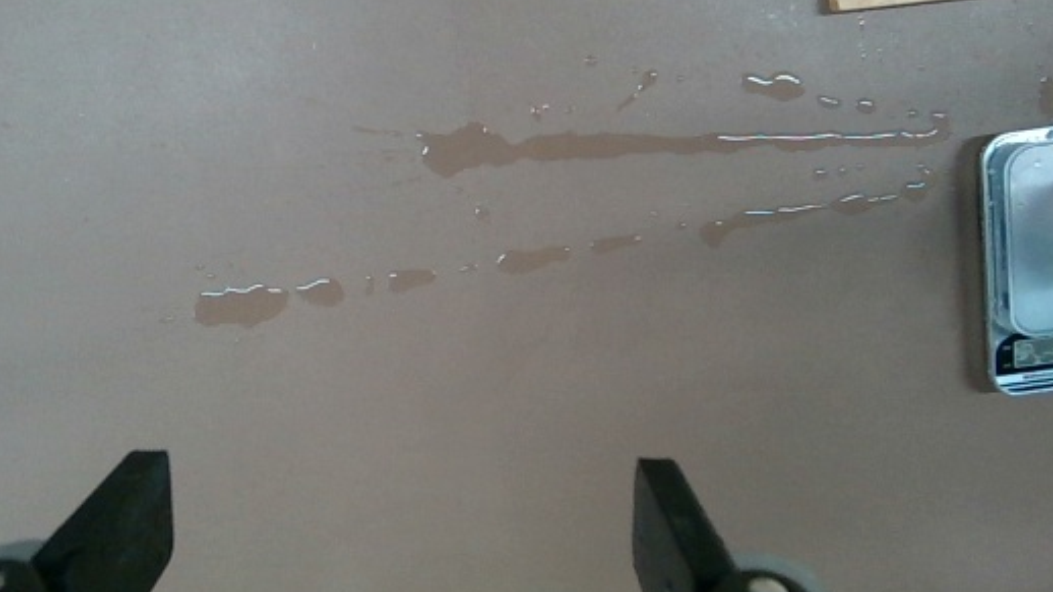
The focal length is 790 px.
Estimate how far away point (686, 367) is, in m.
0.621
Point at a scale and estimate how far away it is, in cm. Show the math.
Pixel: (1037, 173)
Edge pixels: (1038, 129), (1038, 391)
Apparent span = 391 − 129 = 262 px
Actual span ≈ 20.3 cm
Distance from the camera = focal length × actual span ÷ apparent span = 790 × 20.3 ÷ 262 = 61.2 cm
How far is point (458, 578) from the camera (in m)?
0.650
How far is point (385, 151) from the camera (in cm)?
59.6
